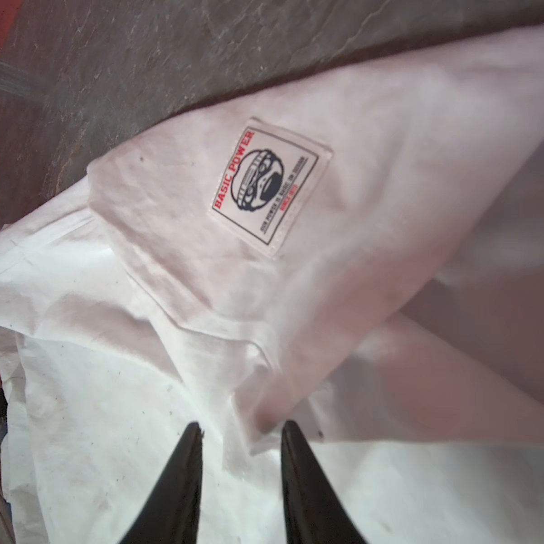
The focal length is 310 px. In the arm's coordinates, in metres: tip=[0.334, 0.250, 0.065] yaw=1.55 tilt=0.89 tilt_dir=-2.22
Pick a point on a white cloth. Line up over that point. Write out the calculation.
White cloth: at (165, 327)
Going straight down, the gripper lands at: (269, 419)
Error right in the image: about -0.051 m
Error up in the image: about 0.026 m
Image right, in the arm's axes = (cos(yaw), sin(yaw)) = (cos(1.55), sin(1.55)) = (0.021, 1.000)
Image up, in the arm's axes = (-sin(yaw), cos(yaw)) = (-1.000, 0.021)
Move = error right * image right + error up * image up = -0.051 * (0.021, 1.000) + 0.026 * (-1.000, 0.021) = (-0.027, -0.050) m
Goal = tip + move = (0.334, 0.250) + (-0.027, -0.050) = (0.307, 0.200) m
Distance to move = sqrt((-0.027)^2 + (-0.050)^2) = 0.057 m
Lined up before the move (within 0.02 m)? 0.057 >= 0.02, so no
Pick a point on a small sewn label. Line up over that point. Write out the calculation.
Small sewn label: at (277, 163)
Going straight down, the gripper lands at: (269, 419)
Error right in the image: about -0.002 m
Error up in the image: about 0.086 m
Image right, in the arm's axes = (cos(yaw), sin(yaw)) = (cos(1.55), sin(1.55)) = (0.021, 1.000)
Image up, in the arm's axes = (-sin(yaw), cos(yaw)) = (-1.000, 0.021)
Move = error right * image right + error up * image up = -0.002 * (0.021, 1.000) + 0.086 * (-1.000, 0.021) = (-0.086, 0.000) m
Goal = tip + move = (0.334, 0.250) + (-0.086, 0.000) = (0.248, 0.250) m
Distance to move = sqrt((-0.086)^2 + 0.000^2) = 0.086 m
Lined up before the move (within 0.02 m)? 0.086 >= 0.02, so no
